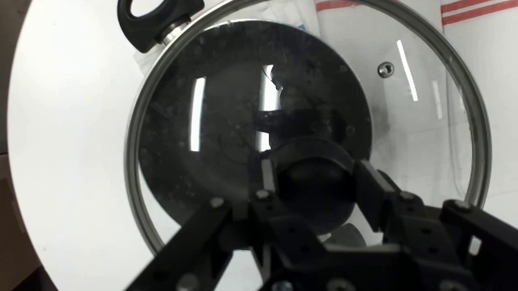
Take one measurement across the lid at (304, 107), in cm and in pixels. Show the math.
Actual span ≈ 24.2 cm
Endpoints: (130, 125), (478, 91)
Apparent span = √((478 − 130)² + (125 − 91)²) = 350 px
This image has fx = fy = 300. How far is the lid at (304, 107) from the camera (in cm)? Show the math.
Depth = focal length × actual span / apparent span = 300 × 24.2 / 350 = 20.7 cm
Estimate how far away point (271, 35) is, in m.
0.214
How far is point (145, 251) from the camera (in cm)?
47.1
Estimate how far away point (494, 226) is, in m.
0.107
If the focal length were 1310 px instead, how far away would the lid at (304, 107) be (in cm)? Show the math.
Depth = focal length × actual span / apparent span = 1310 × 24.2 / 350 = 90.6 cm
